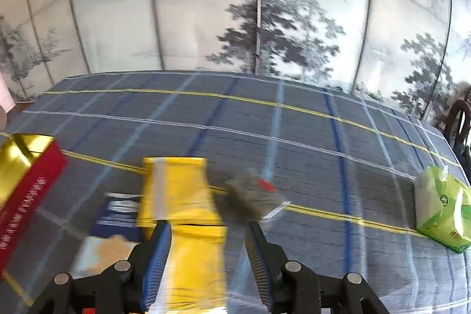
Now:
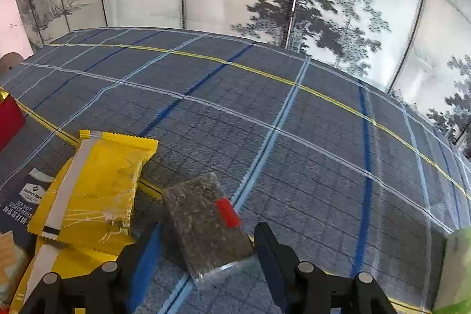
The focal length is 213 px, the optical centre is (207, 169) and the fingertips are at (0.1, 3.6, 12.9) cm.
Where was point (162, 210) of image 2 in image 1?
[225, 198]
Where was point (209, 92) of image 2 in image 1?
[221, 121]
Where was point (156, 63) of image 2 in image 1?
[172, 103]
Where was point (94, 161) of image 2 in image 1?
[170, 176]
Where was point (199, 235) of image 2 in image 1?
[257, 199]
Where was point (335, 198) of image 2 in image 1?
[322, 172]
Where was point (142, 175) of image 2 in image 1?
[206, 180]
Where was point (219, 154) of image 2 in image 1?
[244, 160]
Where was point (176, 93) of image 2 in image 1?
[198, 125]
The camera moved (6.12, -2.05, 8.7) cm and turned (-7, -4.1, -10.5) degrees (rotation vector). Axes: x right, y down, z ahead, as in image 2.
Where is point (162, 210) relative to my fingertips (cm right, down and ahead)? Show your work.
In image 1: (225, 198)
Lens distortion: small
Corrected for the turn = (225, 198) rotated by (7, 4.1, 10.5) degrees = (237, 176)
Shift in x = 237 - 162 = 75 px
Pixels from centre = 237 - 207 = 30 px
Depth = (focal length * move right - pixels from centre * move ahead) / shift = (213 * 6.12 - 30 * 8.7) / 75 = (1303.56 - 261) / 75 = 1042.56 / 75 = 13.9 cm
Right of the camera = (x - centre x) * depth / focal length = (162 - 207) * 13.9 / 213 = -2.9 cm
Down from the camera = (y - centre y) * depth / focal length = (210 - 169) * 13.9 / 213 = 2.7 cm
Offset = (right, down, depth) - fingertips = (-2.9, 2.7, 13.9) - (0.1, 3.6, 12.9) = (-3.0, -0.9, 1.0) cm
Is that point where the fingertips would close? maybe
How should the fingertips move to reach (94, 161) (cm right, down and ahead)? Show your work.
In image 1: (170, 176)
Lens distortion: too large to triangulate
Depth by eye: about 13.8 cm
Right of the camera: about -8.1 cm
Down from the camera: about -0.6 cm
Offset = (right, down, depth) - fingertips = (-8.1, -0.6, 13.8) - (0.1, 3.6, 12.9) = (-8.2, -4.2, 0.9) cm
Is that point where the fingertips would close? no
